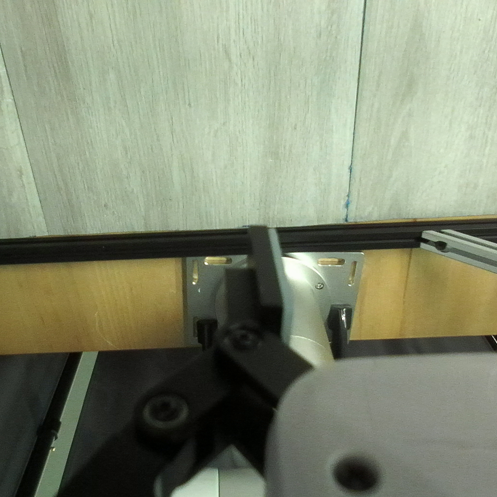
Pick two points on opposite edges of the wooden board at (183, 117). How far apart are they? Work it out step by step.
Actual size ≈ 30.4 cm
Edges: (20, 117), (354, 117)
Size in the image = 354 - 20 = 334 px
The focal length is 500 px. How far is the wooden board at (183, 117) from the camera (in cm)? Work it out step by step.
Depth = focal length × actual size / size in the image = 500 × 30.4 / 334 = 45.5 cm
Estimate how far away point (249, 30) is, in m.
0.416
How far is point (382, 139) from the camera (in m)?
0.461
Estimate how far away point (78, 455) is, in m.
0.708
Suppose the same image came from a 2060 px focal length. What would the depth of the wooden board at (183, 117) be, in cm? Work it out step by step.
Depth = focal length × actual size / size in the image = 2060 × 30.4 / 334 = 187.5 cm
